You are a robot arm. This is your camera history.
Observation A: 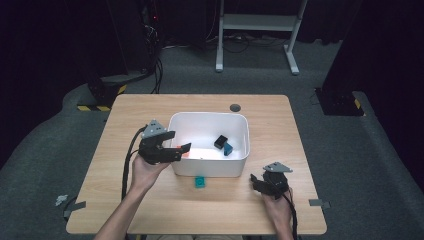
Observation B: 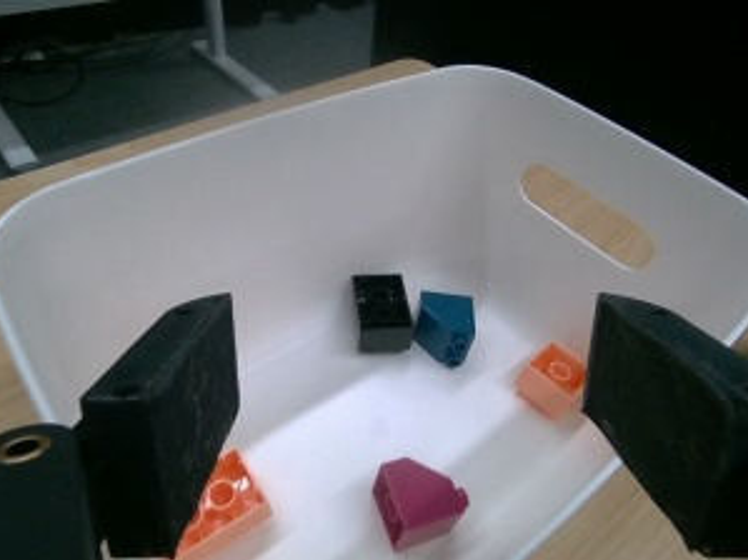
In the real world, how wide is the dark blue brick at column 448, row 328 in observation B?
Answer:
3.5 centimeters
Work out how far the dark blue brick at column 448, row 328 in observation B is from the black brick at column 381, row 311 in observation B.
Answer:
4.2 centimeters
